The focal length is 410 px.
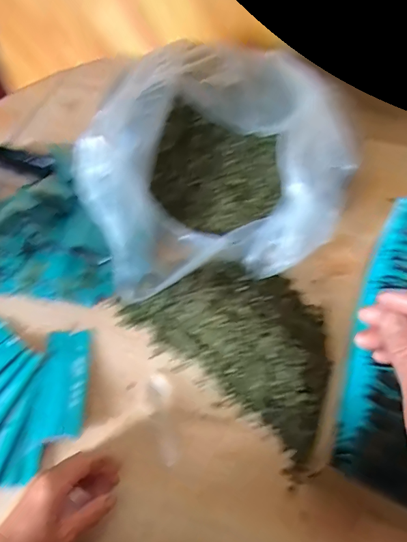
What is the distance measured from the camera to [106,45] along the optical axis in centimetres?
90.0

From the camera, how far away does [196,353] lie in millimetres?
508

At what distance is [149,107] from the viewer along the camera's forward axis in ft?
1.81

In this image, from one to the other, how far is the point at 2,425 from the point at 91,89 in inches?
23.85

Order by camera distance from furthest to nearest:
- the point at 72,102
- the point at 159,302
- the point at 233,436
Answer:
1. the point at 72,102
2. the point at 159,302
3. the point at 233,436

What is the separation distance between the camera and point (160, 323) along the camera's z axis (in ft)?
1.75

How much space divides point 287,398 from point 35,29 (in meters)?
0.90

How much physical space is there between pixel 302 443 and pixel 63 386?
0.913 feet

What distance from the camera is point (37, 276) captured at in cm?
54.5

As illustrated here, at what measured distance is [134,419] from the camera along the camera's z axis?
1.540 feet

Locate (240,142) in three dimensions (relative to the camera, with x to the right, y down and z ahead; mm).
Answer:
(55, -193, 615)

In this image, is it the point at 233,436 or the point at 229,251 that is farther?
the point at 229,251

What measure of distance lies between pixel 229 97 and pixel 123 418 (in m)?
0.46

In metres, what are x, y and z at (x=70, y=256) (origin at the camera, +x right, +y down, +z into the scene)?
(-0.174, -0.019, 0.538)

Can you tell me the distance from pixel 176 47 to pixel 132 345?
459 millimetres

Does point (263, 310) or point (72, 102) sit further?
point (72, 102)

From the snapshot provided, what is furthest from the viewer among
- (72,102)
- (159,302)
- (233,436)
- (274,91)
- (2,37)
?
(2,37)

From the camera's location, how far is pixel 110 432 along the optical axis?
0.46 m

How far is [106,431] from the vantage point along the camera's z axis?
1.513ft

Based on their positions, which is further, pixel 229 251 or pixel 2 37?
pixel 2 37

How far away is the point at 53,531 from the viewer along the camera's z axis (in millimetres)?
355

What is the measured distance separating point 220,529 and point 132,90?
0.53 meters

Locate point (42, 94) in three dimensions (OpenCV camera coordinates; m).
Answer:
(-0.302, -0.332, 0.772)
